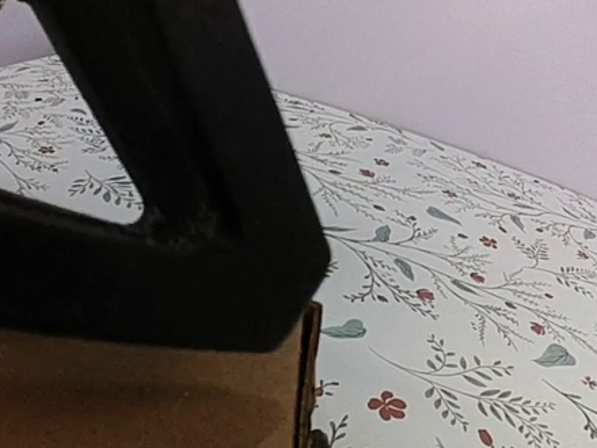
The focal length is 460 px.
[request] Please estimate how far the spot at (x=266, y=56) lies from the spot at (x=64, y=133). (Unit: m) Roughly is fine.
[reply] Approximately 0.32 metres.
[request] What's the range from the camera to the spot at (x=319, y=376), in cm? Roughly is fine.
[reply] I'd say 20 centimetres.
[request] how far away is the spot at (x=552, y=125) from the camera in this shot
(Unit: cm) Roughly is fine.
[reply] About 50 centimetres.
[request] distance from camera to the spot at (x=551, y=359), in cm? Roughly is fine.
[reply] The camera is 24 centimetres from the spot at (x=551, y=359).
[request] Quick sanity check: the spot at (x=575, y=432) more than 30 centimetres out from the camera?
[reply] no
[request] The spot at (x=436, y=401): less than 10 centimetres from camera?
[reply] no
